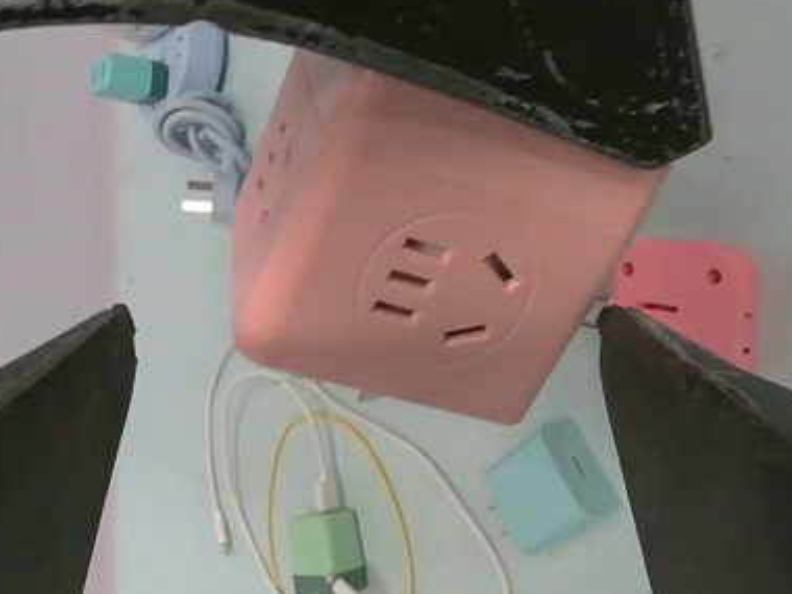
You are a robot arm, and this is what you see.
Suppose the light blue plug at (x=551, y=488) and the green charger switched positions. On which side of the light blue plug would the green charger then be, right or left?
right

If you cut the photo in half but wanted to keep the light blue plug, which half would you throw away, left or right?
left

